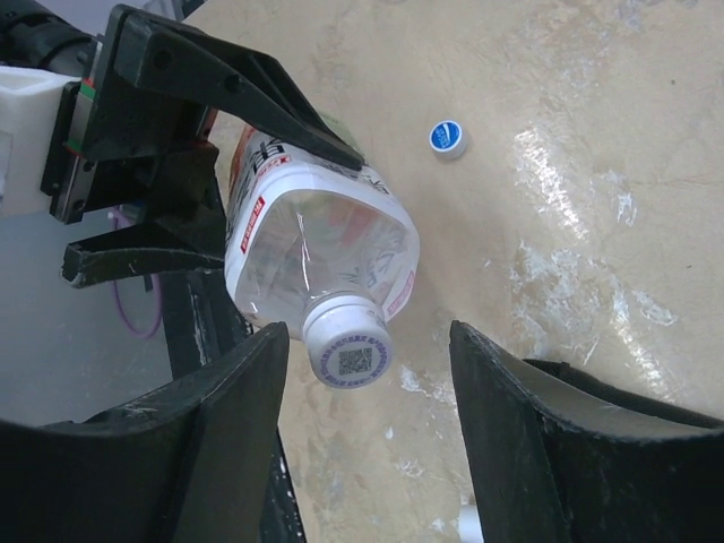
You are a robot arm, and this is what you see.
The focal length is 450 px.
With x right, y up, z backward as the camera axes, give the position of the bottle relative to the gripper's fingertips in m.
(-0.017, 0.030, -0.024)
